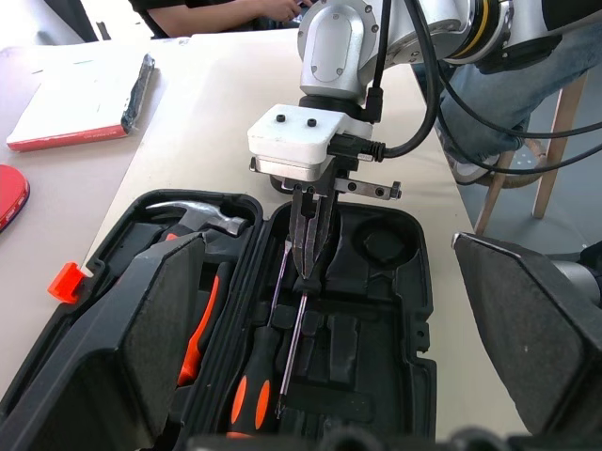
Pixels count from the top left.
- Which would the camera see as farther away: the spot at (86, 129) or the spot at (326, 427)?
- the spot at (86, 129)
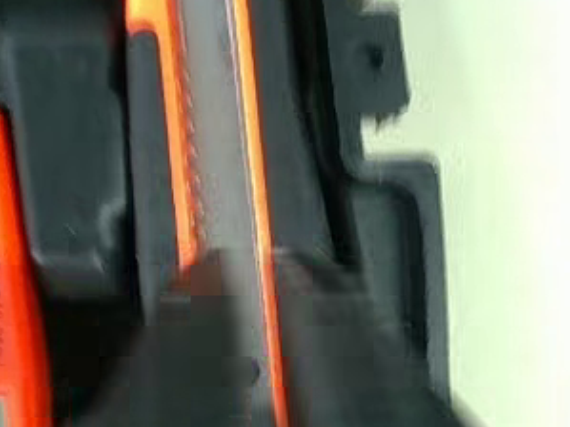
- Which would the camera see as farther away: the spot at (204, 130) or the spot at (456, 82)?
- the spot at (456, 82)
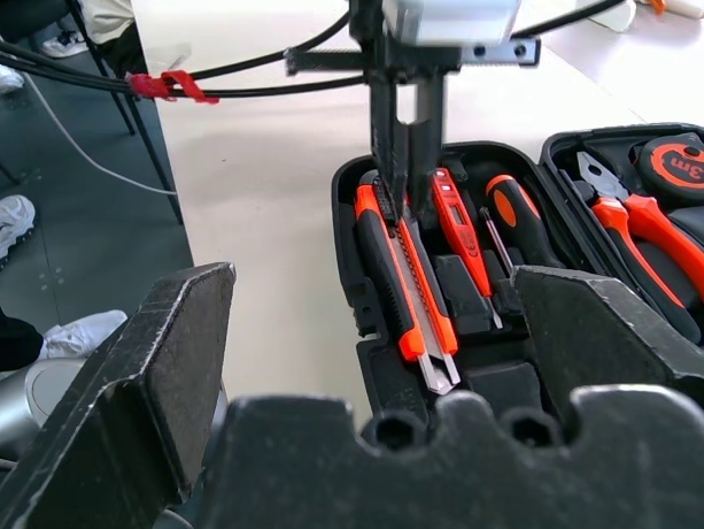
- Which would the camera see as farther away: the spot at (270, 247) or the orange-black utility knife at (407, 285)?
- the spot at (270, 247)
